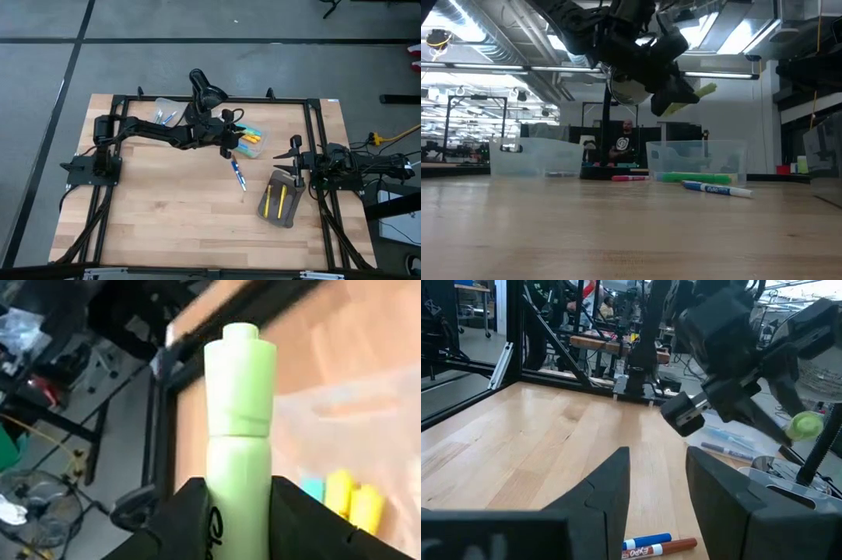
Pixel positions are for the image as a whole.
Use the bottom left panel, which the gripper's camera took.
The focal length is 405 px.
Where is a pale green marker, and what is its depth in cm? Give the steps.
Pixel: (239, 383)
Edge pixels: (206, 483), (270, 483)
Size in the image = 270 - 206 = 64 px
Real size ≈ 1.5 cm
Distance = focal length × real size / size in the image = 405 × 1.5 / 64 = 9.5 cm
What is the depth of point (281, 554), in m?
0.09
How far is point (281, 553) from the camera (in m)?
0.09
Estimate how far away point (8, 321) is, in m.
2.22
